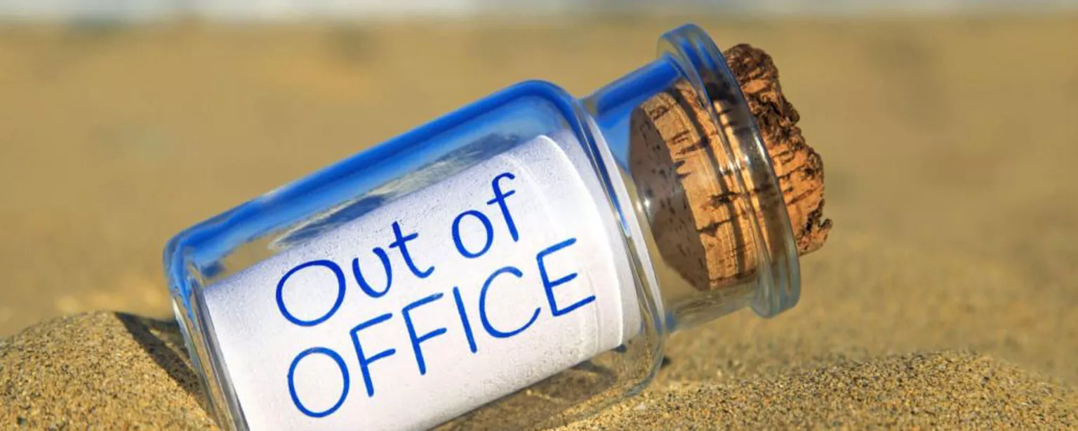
Whats the length of the bottle neck at (x=699, y=184)
Tell me briefly.
1in or so.
Can you estimate how long the bottle lip at (x=750, y=162) is? Tell me briefly.
I'd guess 1in.
